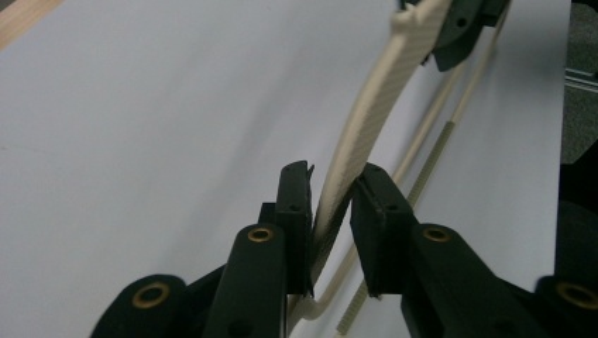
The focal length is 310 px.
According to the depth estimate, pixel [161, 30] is 30.1 centimetres from the camera.
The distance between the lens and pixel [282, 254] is 6.7 centimetres.
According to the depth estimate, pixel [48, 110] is 26.3 centimetres from the camera.
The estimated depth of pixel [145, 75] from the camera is 27.4 centimetres.
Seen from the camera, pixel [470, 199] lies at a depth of 20.4 centimetres.
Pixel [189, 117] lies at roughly 25.0 centimetres from the camera.
